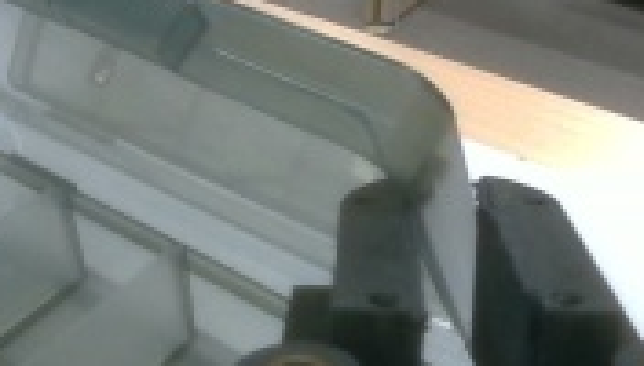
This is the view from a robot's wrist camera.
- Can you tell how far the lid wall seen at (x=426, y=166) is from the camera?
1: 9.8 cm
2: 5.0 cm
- 1
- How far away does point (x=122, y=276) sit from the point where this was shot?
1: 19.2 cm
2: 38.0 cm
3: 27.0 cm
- 3
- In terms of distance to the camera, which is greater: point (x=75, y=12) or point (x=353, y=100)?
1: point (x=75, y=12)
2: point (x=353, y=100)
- 1
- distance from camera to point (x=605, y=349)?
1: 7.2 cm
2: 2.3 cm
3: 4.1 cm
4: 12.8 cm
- 1
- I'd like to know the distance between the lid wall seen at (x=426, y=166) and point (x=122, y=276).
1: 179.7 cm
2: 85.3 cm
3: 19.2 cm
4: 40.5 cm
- 3
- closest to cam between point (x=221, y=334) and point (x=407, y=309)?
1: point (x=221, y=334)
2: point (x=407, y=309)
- 2
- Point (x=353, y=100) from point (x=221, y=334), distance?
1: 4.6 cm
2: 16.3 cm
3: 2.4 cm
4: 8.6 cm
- 2
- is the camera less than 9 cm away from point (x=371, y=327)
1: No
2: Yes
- 2
